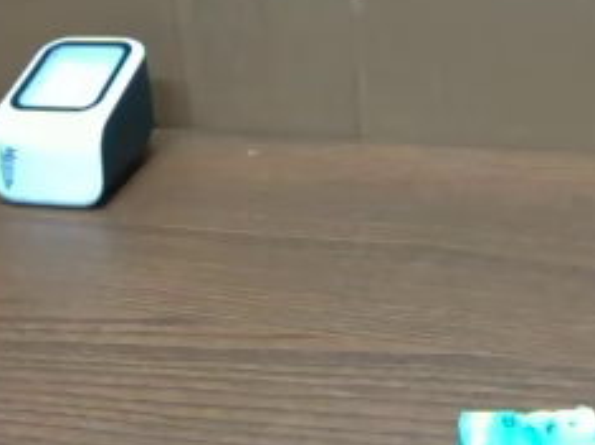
depth of pixel (396, 236) (meters): 0.518
more distant: pixel (522, 61) or pixel (353, 431): pixel (522, 61)
depth reading for pixel (143, 89) (meters): 0.618
camera range to pixel (186, 365) (meters): 0.418
